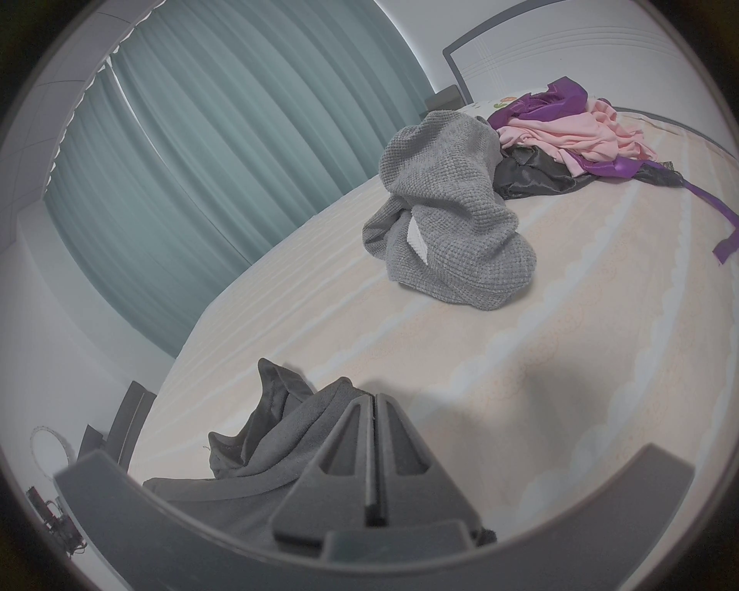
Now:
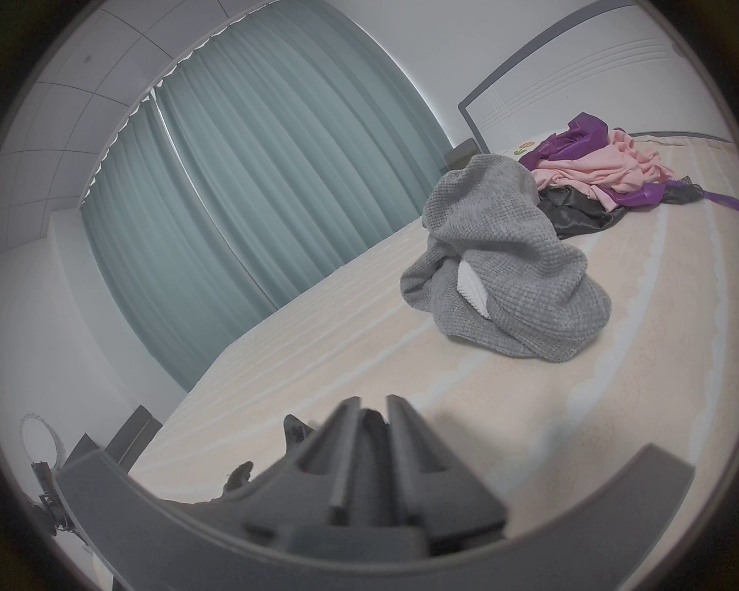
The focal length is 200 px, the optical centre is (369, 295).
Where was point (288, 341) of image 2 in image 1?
[264, 294]
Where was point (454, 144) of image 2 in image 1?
[436, 90]
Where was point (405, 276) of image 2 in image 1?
[366, 227]
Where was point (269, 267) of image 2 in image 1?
[241, 221]
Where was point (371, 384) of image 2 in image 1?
[333, 326]
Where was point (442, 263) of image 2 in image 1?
[399, 215]
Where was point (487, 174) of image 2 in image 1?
[442, 131]
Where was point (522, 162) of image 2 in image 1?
[490, 118]
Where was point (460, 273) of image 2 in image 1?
[410, 225]
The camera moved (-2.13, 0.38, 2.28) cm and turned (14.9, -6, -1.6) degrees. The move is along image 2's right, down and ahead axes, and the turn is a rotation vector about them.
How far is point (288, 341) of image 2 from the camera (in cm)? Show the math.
In image 1: (264, 294)
Lens distortion: too large to triangulate
Depth by eye ≈ 45.2 cm
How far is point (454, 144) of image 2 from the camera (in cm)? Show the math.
In image 1: (436, 90)
Lens distortion: too large to triangulate
Depth by eye ≈ 121.7 cm
